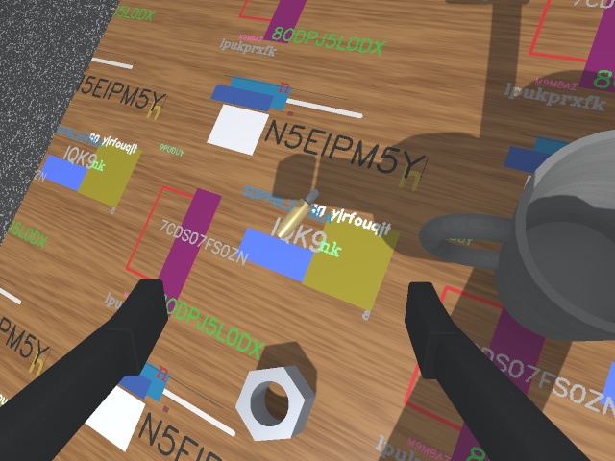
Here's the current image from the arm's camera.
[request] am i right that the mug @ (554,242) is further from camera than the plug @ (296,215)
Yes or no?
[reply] No
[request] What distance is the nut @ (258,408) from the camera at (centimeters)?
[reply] It's about 25.9 centimeters away.
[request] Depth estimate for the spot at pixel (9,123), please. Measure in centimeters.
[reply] Its depth is about 175.9 centimeters.
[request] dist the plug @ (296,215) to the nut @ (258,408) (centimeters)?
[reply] I'd say 12.3 centimeters.
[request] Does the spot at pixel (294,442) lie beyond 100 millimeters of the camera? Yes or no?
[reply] Yes
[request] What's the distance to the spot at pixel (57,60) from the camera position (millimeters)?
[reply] The depth is 1754 millimeters.
